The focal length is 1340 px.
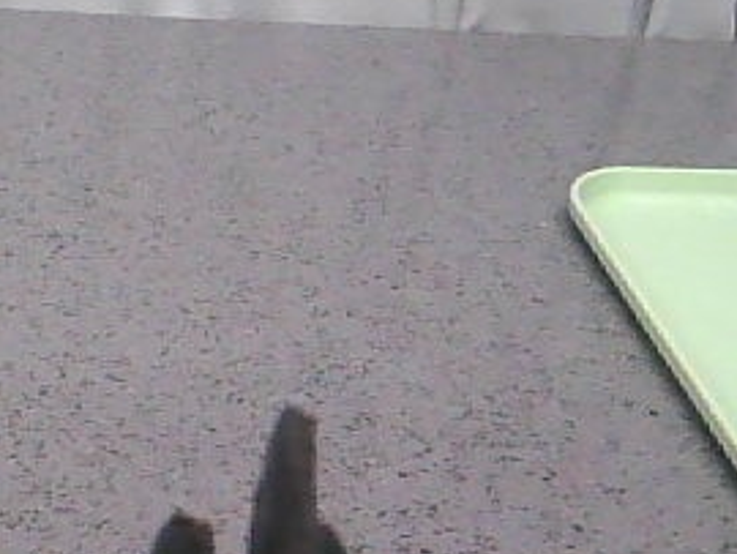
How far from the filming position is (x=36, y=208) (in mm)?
525

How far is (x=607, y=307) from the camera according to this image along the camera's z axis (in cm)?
51.4

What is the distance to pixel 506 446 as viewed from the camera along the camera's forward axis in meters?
0.428

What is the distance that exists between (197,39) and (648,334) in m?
0.322

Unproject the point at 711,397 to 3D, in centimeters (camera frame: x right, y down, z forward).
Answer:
(11.2, 4.0, 45.1)

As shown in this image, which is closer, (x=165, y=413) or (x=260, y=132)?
(x=165, y=413)

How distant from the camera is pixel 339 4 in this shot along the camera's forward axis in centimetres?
75.2

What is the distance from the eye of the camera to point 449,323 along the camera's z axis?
488 mm

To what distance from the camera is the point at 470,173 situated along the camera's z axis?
0.604 metres

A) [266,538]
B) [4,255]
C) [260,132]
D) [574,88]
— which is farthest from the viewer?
[574,88]

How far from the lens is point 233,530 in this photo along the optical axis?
1.230ft

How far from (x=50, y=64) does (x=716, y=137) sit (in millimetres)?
328

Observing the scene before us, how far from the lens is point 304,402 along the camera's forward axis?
1.425ft

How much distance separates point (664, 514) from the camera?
40.9cm

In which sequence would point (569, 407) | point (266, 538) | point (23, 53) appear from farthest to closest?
point (23, 53) → point (569, 407) → point (266, 538)

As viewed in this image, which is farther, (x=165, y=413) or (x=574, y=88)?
(x=574, y=88)

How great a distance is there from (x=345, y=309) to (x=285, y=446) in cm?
35.6

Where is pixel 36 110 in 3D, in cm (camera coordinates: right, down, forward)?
(-15.2, -7.6, 60.7)

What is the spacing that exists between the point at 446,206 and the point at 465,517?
203 millimetres

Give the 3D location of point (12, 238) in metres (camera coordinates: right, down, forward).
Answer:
(-0.136, -0.015, 0.504)

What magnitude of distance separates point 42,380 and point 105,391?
0.069ft

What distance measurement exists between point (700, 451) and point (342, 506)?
12.4cm
